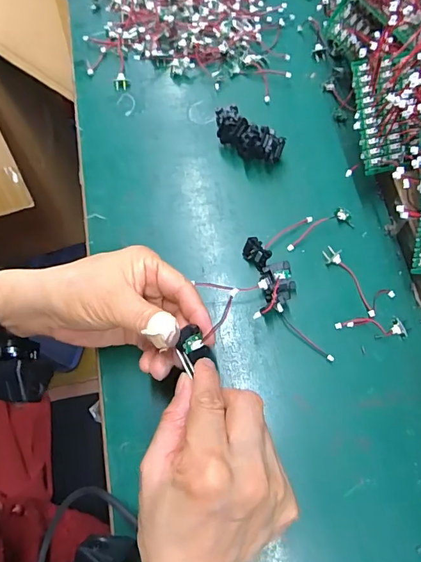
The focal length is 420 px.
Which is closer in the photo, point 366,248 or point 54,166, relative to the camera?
point 366,248

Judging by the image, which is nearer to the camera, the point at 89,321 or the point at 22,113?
the point at 89,321

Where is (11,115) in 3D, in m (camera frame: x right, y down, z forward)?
(-0.253, -0.209, 0.579)

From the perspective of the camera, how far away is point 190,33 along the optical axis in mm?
440

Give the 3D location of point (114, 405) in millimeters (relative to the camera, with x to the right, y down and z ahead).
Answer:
(-70, 91, 303)

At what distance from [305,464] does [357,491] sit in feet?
0.13

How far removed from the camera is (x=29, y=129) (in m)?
0.62

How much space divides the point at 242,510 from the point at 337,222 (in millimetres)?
244

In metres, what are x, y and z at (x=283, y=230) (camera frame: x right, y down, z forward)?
(0.062, -0.042, 0.352)

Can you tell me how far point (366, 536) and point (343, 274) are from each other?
0.622ft

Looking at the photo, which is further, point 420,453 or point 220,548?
point 420,453

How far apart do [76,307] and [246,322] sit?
125mm

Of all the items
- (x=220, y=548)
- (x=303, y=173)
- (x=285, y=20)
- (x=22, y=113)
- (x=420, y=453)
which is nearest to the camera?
(x=220, y=548)

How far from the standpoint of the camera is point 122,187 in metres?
0.38

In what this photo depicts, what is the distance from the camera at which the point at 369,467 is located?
0.895 feet

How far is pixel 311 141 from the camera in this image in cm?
39.1

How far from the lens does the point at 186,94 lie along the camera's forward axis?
1.396ft

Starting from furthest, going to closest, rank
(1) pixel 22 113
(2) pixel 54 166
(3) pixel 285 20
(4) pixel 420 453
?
(2) pixel 54 166
(1) pixel 22 113
(3) pixel 285 20
(4) pixel 420 453

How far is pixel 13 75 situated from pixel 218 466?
22.37 inches

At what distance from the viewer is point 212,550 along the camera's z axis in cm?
19.4

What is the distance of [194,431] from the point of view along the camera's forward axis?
0.21 metres

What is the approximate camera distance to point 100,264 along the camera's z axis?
11.35 inches

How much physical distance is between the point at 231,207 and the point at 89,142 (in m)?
0.15
